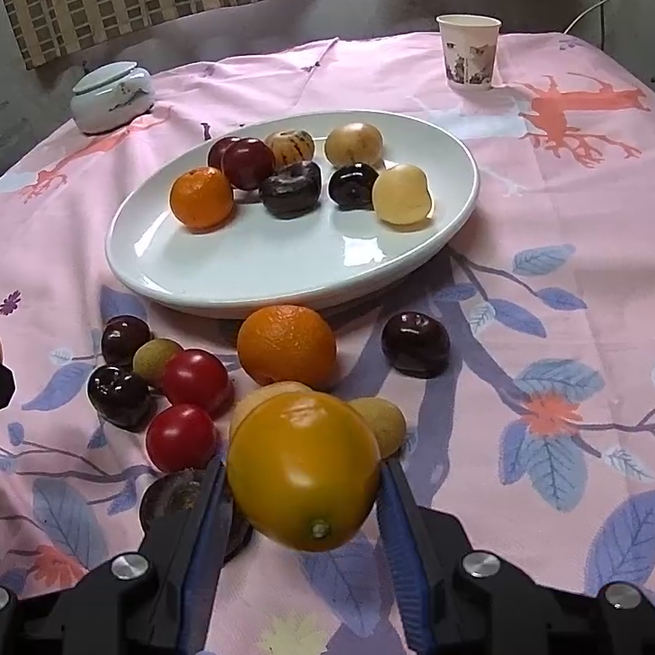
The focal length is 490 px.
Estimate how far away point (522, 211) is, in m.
0.291
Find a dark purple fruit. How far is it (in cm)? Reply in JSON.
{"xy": [294, 191], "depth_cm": 31.8}
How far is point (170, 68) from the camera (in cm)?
119.4
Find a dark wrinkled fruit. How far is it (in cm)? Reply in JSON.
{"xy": [416, 340], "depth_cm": 21.3}
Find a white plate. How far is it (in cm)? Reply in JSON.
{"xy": [324, 258], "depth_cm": 29.1}
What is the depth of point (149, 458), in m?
0.201
